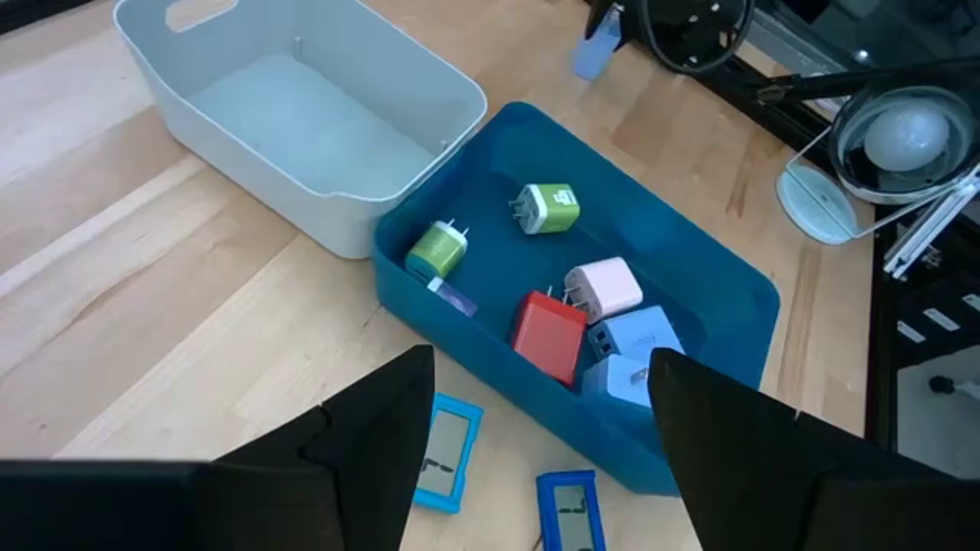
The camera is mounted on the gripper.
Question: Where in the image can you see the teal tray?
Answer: (720,291)

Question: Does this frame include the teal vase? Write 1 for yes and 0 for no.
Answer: 0

